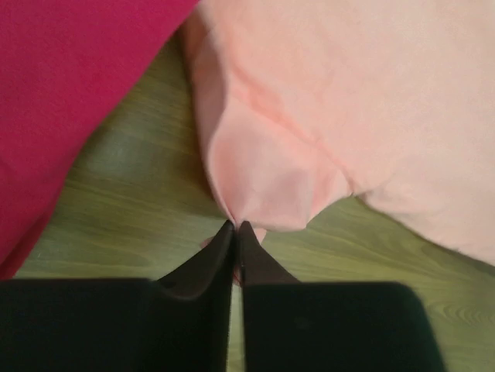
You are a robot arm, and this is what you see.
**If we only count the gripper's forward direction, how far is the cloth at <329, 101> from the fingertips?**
Estimated 13.7 cm.

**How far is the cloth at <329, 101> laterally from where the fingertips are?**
Estimate: 7.3 cm to the right.

